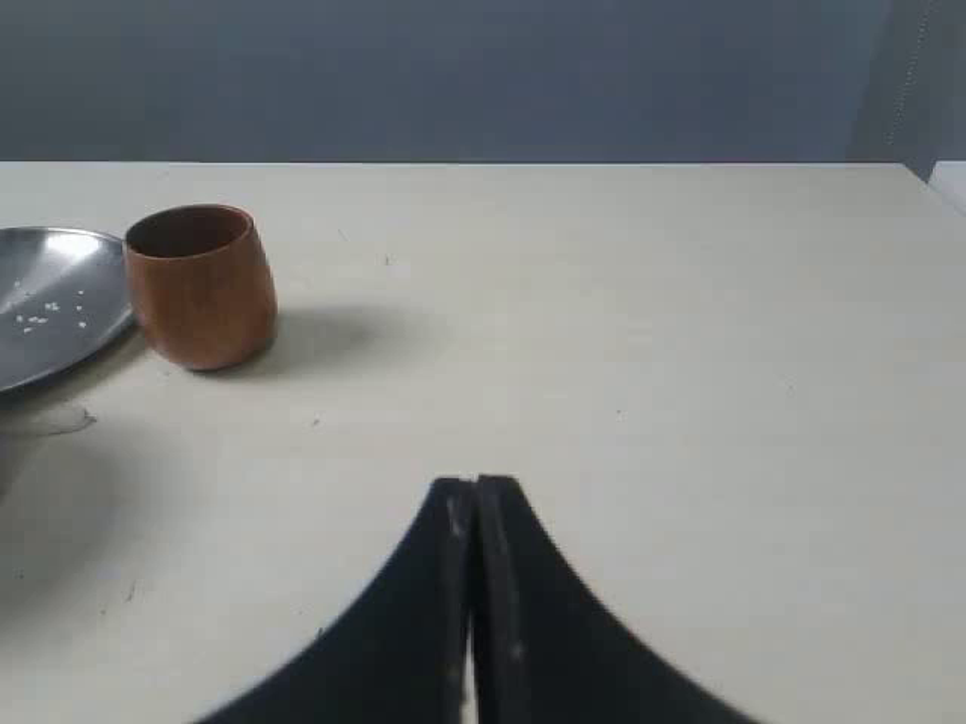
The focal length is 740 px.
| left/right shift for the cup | left 0.139 metres |
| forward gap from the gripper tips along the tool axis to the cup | 0.265 metres |
